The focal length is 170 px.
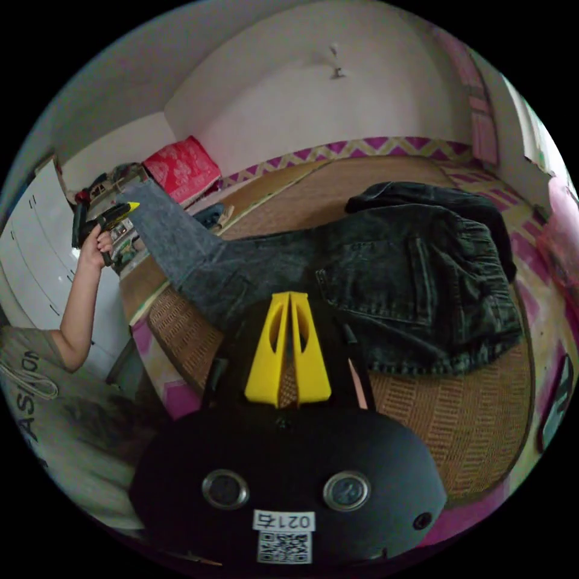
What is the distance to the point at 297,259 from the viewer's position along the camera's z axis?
1.434 ft

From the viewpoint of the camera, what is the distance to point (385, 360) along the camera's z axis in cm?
22.2

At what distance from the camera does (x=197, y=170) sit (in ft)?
7.293

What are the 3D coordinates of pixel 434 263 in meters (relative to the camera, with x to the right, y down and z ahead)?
(0.277, -0.059, 0.261)

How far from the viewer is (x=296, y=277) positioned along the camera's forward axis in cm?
38.1

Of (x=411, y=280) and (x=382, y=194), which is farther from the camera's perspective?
(x=382, y=194)

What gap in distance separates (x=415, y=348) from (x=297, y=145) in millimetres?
2463

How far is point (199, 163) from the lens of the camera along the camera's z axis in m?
2.202

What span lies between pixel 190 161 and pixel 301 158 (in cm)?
196.2

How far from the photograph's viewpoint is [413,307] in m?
0.238

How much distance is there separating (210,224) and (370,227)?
0.796 meters

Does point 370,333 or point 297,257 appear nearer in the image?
point 370,333

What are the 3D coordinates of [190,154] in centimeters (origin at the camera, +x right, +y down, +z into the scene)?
(-175.8, -241.0, 204.8)

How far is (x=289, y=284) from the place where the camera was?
368 millimetres

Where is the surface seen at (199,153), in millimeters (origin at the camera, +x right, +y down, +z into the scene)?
(-1619, -2473, 2136)

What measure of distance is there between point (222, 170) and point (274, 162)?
1.125 meters

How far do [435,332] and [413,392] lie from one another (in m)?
0.095

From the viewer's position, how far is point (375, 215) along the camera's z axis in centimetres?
37.9

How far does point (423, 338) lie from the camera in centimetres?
20.6

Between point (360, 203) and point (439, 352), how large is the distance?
17.71 inches

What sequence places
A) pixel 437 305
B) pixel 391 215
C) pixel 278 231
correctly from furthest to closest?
1. pixel 278 231
2. pixel 391 215
3. pixel 437 305

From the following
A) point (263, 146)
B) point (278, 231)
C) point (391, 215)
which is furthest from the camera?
point (263, 146)

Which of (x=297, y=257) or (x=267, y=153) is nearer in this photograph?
(x=297, y=257)
